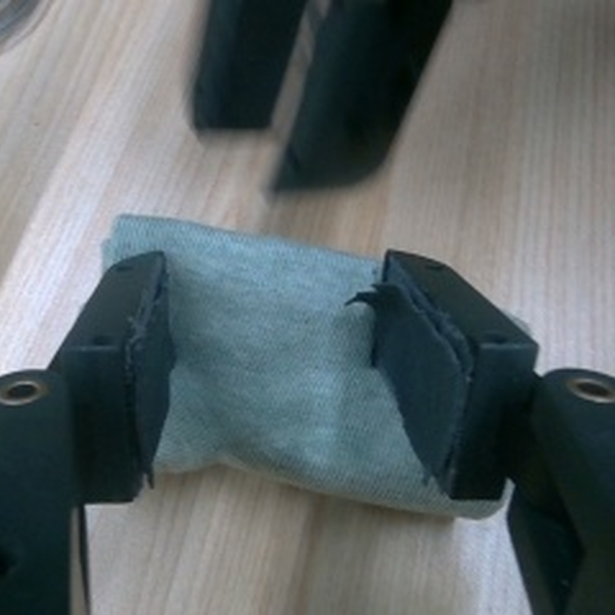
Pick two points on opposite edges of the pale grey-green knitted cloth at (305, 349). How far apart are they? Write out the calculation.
Real span ≈ 4.4 cm
Edges: (285, 479), (322, 249)
Apparent span = √((322 − 285)² + (479 − 249)²) = 233 px
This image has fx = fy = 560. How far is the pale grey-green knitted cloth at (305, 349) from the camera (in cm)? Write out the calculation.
Distance = focal length × real span ÷ apparent span = 560 × 4.4 ÷ 233 = 10.6 cm
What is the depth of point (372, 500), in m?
0.10
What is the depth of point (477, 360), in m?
0.07
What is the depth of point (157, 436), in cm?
8.6
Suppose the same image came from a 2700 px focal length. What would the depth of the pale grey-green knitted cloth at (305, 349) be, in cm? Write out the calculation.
Distance = focal length × real span ÷ apparent span = 2700 × 4.4 ÷ 233 = 51.0 cm
